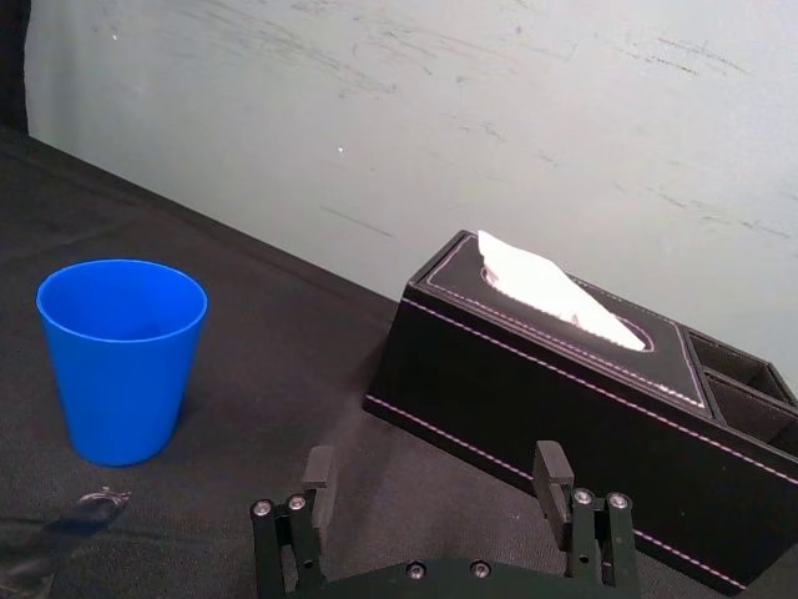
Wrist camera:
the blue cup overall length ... 9 cm
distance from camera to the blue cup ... 24 cm
